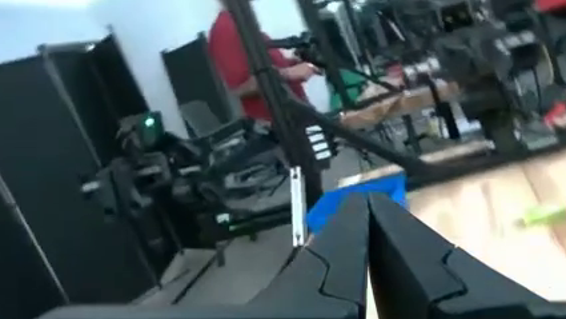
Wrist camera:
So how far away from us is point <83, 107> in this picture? approximately 2.9 m
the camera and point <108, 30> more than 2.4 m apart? yes
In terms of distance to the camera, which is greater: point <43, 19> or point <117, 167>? point <43, 19>
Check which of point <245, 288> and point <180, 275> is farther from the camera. point <180, 275>
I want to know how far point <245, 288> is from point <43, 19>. approximately 2.7 m
